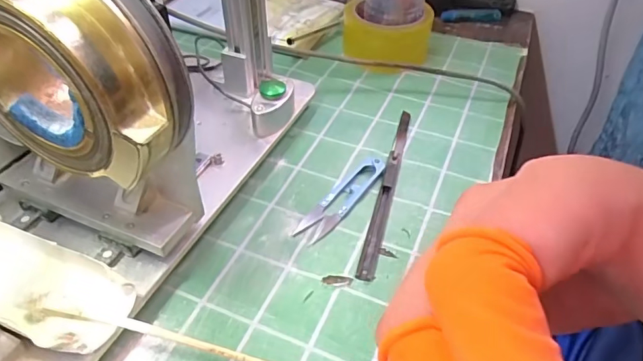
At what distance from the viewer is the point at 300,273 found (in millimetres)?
325

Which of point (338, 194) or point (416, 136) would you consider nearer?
point (338, 194)

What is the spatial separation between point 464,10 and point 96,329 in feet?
1.813

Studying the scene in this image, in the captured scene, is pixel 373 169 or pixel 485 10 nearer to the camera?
pixel 373 169

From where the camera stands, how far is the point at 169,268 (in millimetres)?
309

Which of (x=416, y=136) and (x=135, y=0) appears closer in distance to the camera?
(x=135, y=0)

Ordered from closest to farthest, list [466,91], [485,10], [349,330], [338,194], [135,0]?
[135,0], [349,330], [338,194], [466,91], [485,10]

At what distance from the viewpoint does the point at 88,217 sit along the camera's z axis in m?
0.310

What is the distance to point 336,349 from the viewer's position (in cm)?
28.5

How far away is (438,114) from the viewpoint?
1.515ft

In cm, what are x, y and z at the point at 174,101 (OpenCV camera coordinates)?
(-7.0, -3.8, 22.4)

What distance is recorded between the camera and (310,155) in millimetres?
411

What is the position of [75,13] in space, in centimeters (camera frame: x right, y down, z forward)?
(-10.5, -7.1, 20.1)

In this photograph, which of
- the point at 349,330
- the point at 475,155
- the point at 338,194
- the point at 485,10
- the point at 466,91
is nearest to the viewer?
the point at 349,330

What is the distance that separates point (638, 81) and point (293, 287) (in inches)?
20.17

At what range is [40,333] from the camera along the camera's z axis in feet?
0.878

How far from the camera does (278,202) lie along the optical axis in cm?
37.5

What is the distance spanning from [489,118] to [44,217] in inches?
15.34

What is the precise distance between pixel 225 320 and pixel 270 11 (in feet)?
1.389

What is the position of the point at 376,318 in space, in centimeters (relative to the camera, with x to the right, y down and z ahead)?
(3.5, 8.8, 29.9)

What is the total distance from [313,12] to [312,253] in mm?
365

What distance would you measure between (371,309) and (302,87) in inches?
9.16

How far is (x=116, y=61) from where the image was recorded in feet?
0.691
